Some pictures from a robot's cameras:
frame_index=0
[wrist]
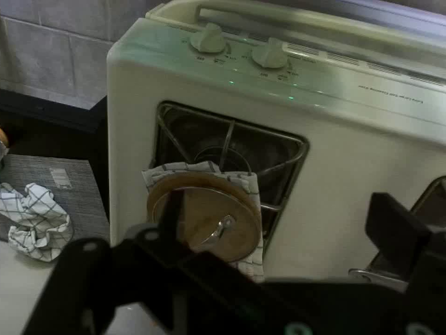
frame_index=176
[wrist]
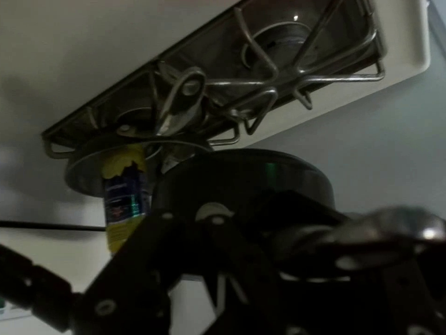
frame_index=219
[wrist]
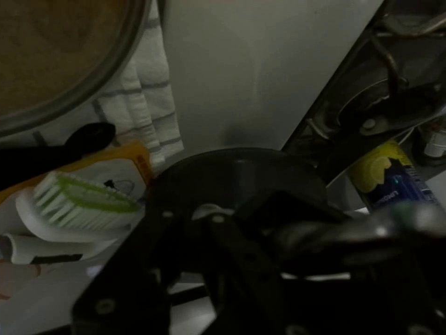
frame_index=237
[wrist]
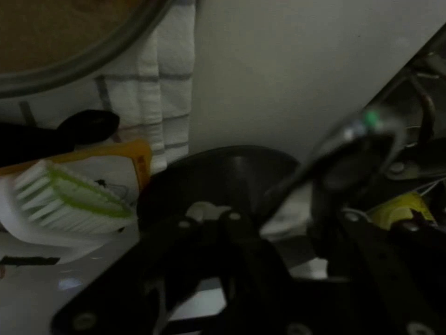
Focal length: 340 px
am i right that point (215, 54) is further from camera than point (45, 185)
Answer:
Yes.
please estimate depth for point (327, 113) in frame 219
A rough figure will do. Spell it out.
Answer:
Thirty-six centimetres.
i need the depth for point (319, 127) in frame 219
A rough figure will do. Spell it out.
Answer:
Thirty-five centimetres.
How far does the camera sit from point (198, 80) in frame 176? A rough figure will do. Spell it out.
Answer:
Twenty-five centimetres.
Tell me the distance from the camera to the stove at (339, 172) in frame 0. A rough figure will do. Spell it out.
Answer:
Forty-eight centimetres.
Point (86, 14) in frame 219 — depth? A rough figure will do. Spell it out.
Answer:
Thirteen centimetres.
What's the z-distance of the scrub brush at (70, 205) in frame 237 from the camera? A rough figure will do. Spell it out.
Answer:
Seventeen centimetres.
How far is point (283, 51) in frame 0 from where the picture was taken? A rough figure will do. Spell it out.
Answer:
Forty-five centimetres.
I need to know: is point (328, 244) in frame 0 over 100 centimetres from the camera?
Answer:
No.
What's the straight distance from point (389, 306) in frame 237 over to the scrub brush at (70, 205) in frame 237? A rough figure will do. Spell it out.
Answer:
Fifteen centimetres.
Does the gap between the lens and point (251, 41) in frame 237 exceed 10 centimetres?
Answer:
Yes.
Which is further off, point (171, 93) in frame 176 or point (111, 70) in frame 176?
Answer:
Point (111, 70) in frame 176.
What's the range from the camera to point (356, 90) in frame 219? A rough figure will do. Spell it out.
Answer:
Thirty-five centimetres.
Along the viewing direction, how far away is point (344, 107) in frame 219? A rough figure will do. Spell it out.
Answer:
Thirty-seven centimetres.
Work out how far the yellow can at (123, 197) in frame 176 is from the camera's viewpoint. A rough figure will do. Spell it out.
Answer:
Forty centimetres.
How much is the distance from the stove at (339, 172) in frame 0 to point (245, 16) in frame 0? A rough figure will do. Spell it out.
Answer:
Twenty-six centimetres.
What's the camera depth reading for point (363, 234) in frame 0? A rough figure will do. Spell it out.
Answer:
Fifty-four centimetres.
